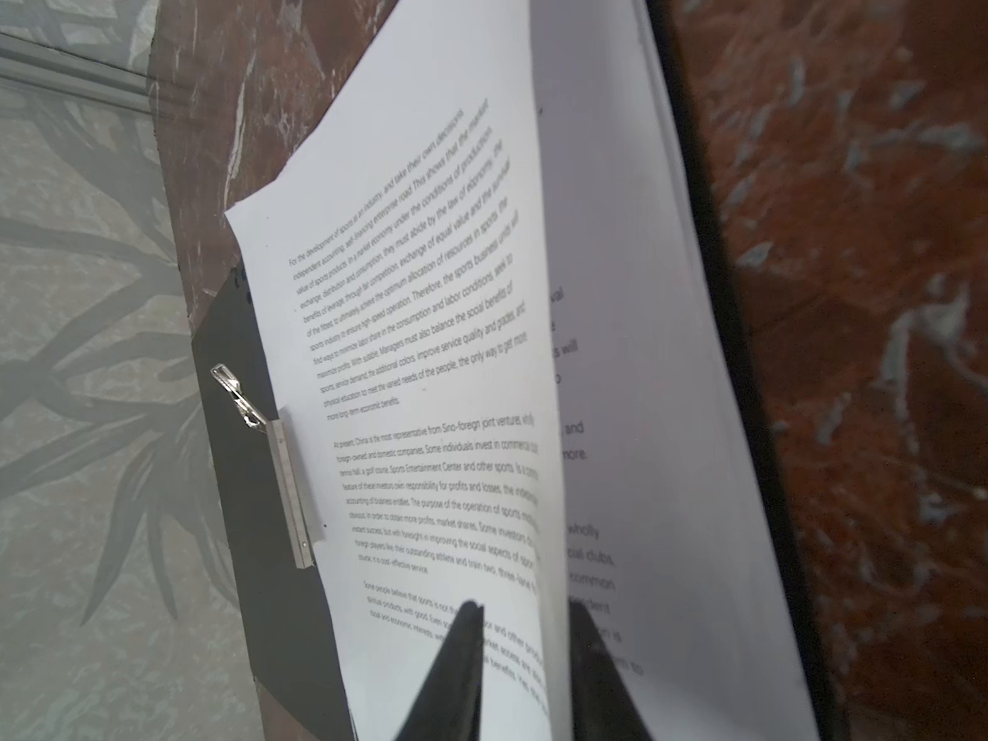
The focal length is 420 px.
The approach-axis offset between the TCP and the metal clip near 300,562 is 8.5 centimeters.
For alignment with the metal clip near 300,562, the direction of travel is left.
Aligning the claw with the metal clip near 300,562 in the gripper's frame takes 10.3 centimeters to the left and 7.9 centimeters down.
